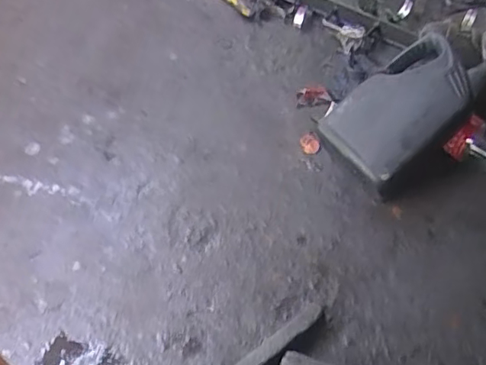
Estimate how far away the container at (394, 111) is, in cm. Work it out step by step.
Opposite edges: (343, 157), (459, 61)
Real span ≈ 31.3 cm
Span in pixels = sqrt((459 - 343)^2 + (157 - 61)^2) = 151 px
Focal length ≈ 550 px
Distance = focal length * real span / span in pixels = 550 * 31.3 / 151 = 114.0 cm
